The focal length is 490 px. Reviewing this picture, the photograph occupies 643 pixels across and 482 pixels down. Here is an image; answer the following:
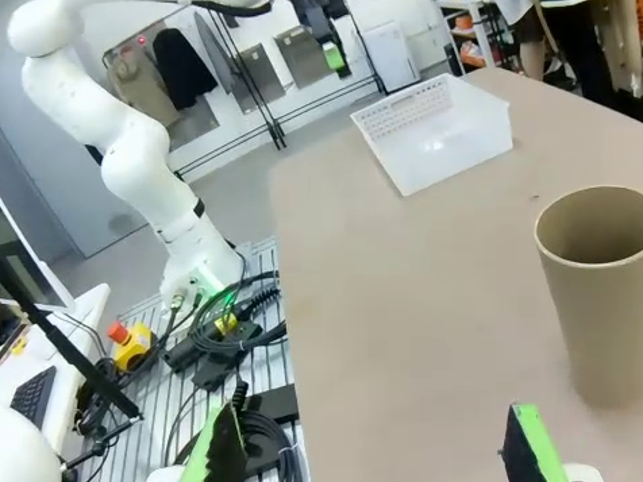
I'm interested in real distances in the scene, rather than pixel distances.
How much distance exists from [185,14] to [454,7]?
216.8 cm

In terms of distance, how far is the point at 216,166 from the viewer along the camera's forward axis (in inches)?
172.35

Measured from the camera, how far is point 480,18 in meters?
2.742

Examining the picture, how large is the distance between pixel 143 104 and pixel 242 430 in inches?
150.72

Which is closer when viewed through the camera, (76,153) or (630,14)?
(630,14)

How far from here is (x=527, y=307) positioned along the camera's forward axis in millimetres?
452

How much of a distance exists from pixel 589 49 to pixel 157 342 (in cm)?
196.5

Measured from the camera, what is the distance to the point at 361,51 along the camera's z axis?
13.240 ft

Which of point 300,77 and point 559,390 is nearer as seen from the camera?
point 559,390

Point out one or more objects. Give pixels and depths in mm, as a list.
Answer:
- cup (603, 285): 251 mm

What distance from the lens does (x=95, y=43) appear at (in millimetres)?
3701

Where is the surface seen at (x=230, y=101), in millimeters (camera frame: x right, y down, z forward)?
(-803, -1208, 4121)

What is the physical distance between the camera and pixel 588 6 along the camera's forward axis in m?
1.676

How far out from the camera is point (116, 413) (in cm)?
85.4

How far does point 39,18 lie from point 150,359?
0.672 meters

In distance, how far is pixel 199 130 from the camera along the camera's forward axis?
13.772 ft

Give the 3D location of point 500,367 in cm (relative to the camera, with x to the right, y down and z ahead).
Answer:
(16.0, 11.3, 41.0)

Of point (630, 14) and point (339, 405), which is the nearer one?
point (339, 405)
